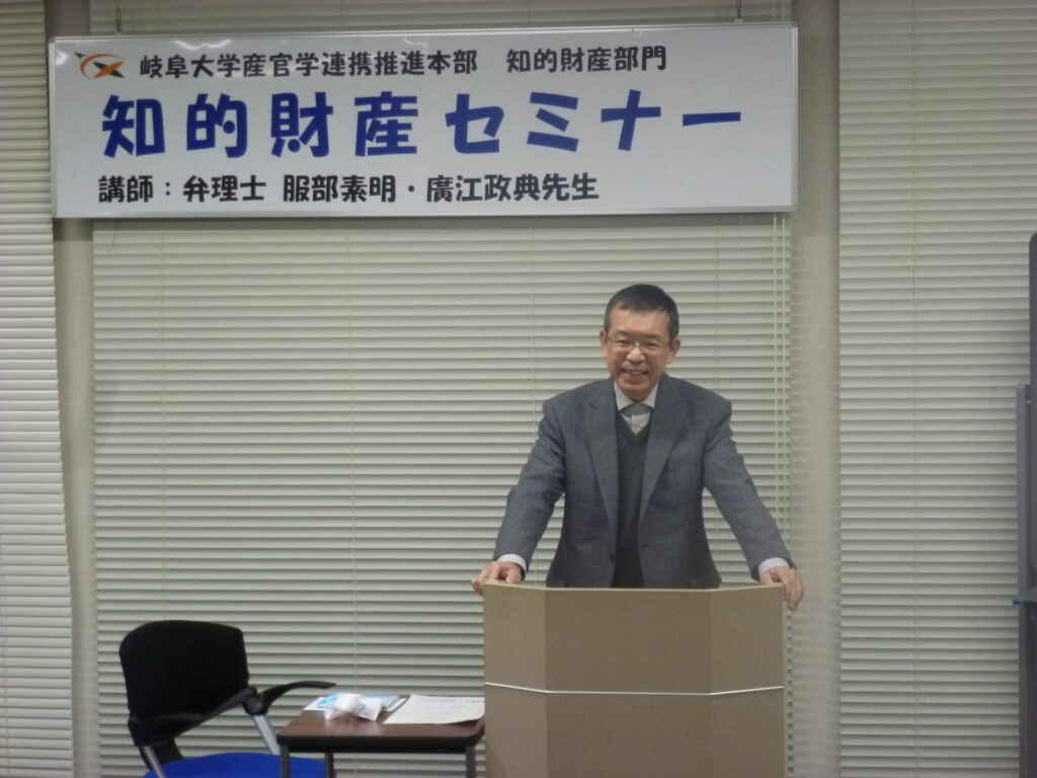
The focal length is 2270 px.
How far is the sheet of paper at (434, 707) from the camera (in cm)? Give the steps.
Edges: (391, 714), (484, 714)
Physical size ≈ 20.4 cm
Size in the image = 484 − 391 = 93 px
Distance = focal length × physical size ÷ size in the image = 2270 × 20.4 ÷ 93 = 497.9 cm
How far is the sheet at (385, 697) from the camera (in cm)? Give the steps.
Edges: (310, 701), (403, 701)
Physical size ≈ 20.5 cm
Size in the image = 403 − 310 = 93 px
Distance = focal length × physical size ÷ size in the image = 2270 × 20.5 ÷ 93 = 500.4 cm
